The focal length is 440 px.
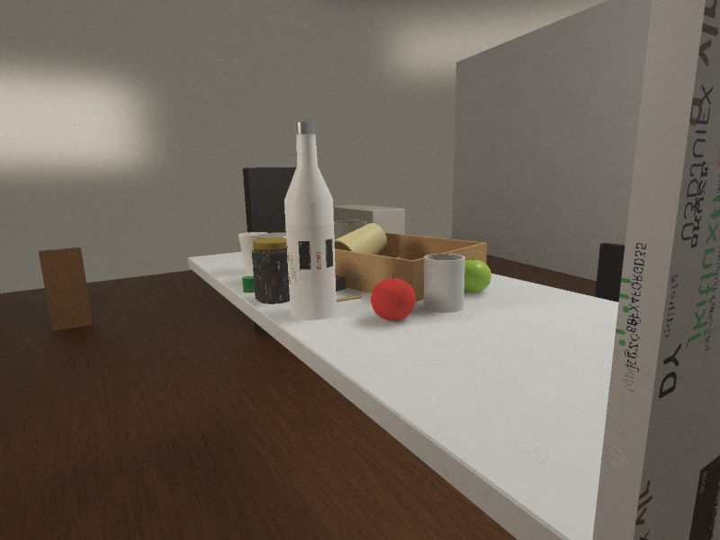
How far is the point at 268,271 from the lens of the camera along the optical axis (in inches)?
30.06

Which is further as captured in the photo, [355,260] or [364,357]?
[355,260]

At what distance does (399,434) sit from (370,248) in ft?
1.844

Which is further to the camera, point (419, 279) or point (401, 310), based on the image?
point (419, 279)

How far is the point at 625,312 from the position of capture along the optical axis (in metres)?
0.213

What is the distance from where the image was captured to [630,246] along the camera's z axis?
20.6 centimetres

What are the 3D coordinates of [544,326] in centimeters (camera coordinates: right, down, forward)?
(27.2, 8.3, 64.3)

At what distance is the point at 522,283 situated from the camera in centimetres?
89.5

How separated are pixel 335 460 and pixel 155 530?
2.038 ft

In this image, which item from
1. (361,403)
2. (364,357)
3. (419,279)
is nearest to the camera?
(361,403)

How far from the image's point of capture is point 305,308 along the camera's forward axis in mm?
687

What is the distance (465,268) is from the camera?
2.652ft

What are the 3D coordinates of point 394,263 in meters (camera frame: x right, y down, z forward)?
(0.062, -0.012, 0.786)

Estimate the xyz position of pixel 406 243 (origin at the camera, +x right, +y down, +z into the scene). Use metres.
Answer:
(0.115, -0.066, 1.084)

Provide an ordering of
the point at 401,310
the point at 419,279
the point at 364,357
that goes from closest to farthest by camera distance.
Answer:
1. the point at 364,357
2. the point at 401,310
3. the point at 419,279

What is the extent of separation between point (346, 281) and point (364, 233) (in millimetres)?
129

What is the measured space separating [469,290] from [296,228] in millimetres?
351

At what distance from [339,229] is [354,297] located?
267mm

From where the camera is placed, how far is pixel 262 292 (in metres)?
0.775

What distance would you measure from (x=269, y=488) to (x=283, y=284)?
3.423 feet

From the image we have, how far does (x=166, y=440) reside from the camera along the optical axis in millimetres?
1792

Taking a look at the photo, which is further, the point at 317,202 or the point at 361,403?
the point at 317,202

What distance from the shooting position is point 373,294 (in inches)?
26.27
